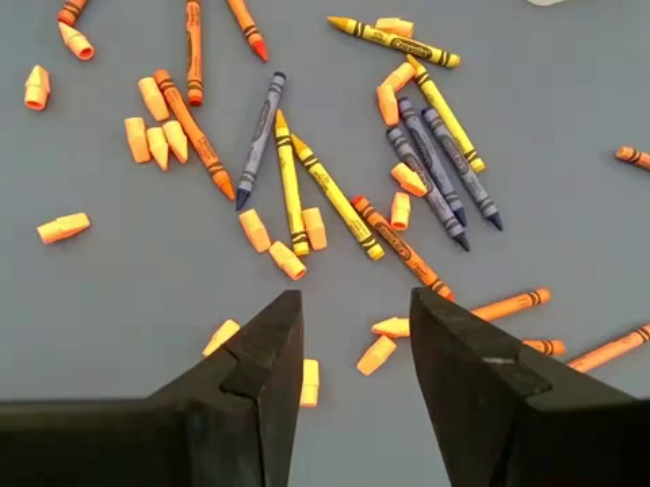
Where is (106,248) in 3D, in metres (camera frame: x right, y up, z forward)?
(-0.124, -0.003, 0.245)

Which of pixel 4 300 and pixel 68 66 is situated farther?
pixel 68 66

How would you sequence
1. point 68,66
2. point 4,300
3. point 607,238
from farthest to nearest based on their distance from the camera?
1. point 607,238
2. point 68,66
3. point 4,300

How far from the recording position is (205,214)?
257 millimetres

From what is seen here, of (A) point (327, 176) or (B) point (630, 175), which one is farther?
(B) point (630, 175)

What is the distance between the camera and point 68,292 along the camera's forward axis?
0.237m

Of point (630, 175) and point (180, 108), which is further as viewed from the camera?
point (630, 175)

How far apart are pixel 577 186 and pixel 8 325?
14.11 inches

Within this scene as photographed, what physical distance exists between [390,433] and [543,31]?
0.981 ft

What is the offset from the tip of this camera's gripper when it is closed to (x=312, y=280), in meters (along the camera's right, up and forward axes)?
(-0.015, -0.004, 0.151)

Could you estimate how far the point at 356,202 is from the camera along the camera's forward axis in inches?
10.60

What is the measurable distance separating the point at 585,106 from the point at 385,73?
0.485 feet

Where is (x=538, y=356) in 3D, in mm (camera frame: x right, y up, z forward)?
(35, -19, 73)

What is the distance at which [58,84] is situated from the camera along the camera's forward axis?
0.258 meters

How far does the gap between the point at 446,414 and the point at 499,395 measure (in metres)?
0.022

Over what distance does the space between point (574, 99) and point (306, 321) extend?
0.811 feet

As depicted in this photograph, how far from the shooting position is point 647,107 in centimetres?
32.4

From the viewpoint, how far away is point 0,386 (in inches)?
8.79

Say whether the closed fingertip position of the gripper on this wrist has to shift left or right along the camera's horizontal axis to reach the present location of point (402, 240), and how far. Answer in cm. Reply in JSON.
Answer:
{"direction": "right", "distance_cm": 3.9}

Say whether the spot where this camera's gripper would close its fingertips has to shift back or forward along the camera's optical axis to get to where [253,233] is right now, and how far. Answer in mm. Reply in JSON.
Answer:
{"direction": "forward", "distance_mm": 143}

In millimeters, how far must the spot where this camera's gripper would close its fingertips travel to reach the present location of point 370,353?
150

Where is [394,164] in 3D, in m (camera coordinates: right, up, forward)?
(0.045, 0.051, 0.283)

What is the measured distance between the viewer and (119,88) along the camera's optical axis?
264mm

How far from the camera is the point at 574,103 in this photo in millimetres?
314

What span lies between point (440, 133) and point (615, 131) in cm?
13.6

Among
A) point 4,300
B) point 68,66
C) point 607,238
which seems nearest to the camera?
point 4,300

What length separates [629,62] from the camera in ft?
1.079
